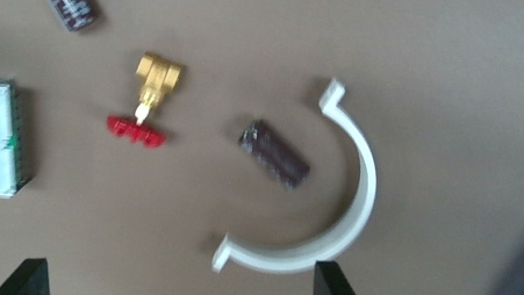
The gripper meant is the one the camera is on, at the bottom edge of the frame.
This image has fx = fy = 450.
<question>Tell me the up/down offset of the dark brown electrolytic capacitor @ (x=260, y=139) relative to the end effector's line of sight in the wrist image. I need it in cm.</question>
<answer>2.1 cm up</answer>
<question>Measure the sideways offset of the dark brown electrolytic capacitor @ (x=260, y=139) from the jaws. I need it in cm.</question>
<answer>5.4 cm to the right</answer>
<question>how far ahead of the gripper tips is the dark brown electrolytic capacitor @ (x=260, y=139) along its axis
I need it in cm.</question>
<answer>22.8 cm</answer>
